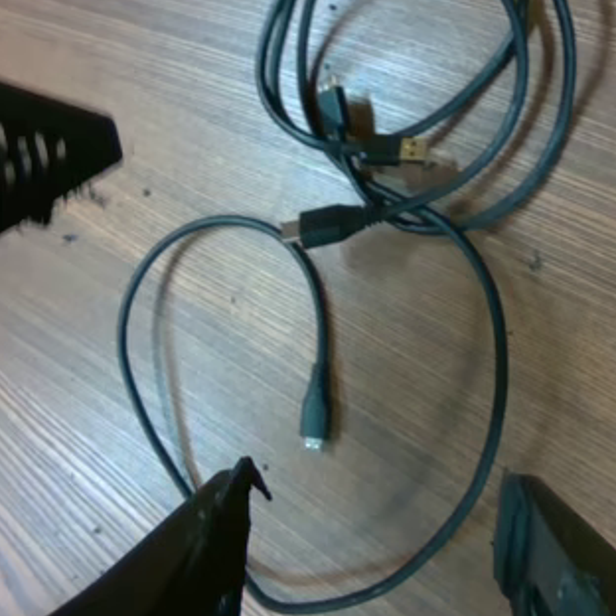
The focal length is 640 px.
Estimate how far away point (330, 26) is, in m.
0.344
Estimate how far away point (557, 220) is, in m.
0.294
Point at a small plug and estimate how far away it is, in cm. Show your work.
Pixel: (314, 415)
Edges: (312, 448), (320, 362)
Size in the image = sqrt((320 - 312)^2 + (448 - 362)^2) = 86 px
Actual size: about 4.6 cm
Distance = focal length * actual size / size in the image = 640 * 4.6 / 86 = 34.2 cm
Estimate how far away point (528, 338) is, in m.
0.298
